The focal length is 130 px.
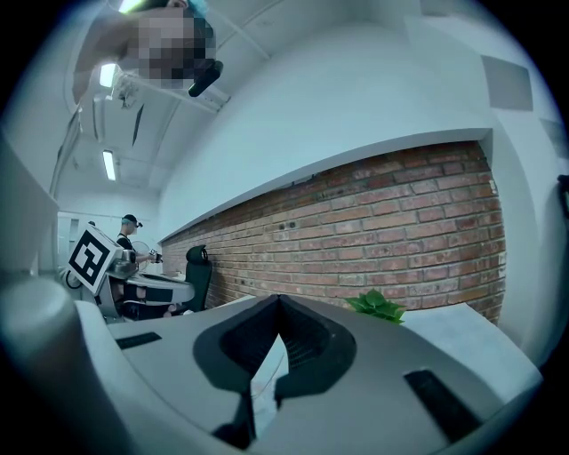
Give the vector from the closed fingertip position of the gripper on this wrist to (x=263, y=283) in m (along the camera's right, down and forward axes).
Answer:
(-0.117, 0.300, 0.700)

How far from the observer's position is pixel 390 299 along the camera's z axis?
1.395 ft

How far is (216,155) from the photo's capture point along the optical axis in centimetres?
106.6

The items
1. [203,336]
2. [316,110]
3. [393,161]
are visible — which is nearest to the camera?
[203,336]

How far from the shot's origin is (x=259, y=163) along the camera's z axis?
71.9 cm

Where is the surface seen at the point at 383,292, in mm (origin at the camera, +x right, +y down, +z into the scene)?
(414, 267, 447)

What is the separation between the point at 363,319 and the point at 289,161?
0.654 metres

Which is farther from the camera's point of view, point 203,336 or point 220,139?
point 220,139

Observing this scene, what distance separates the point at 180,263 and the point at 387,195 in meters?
2.550

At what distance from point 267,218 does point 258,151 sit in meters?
0.412

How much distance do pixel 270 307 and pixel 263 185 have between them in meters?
0.682

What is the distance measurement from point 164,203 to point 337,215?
3444 mm

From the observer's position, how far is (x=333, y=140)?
0.481 metres

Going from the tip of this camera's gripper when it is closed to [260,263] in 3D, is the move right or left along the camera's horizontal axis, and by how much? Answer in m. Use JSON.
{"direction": "left", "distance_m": 0.134}

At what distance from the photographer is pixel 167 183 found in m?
2.518

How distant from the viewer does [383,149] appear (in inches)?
16.42

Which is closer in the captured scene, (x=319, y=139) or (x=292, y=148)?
(x=319, y=139)

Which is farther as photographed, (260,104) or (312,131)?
(260,104)

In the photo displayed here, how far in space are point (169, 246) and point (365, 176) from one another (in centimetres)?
329.9

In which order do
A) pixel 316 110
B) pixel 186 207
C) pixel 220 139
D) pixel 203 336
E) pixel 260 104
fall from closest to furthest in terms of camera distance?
pixel 203 336 → pixel 316 110 → pixel 260 104 → pixel 220 139 → pixel 186 207

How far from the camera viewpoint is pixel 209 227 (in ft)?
4.168

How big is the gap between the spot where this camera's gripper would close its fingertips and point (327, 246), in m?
0.545

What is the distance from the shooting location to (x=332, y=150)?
484mm

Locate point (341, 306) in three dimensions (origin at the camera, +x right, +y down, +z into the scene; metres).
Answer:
(0.268, 0.358, 0.536)

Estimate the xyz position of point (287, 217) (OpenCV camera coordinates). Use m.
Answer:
(0.024, -0.060, 0.746)

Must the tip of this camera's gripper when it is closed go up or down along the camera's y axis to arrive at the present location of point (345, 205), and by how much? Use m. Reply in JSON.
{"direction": "up", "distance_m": 0.155}

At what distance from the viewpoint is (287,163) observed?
605 mm
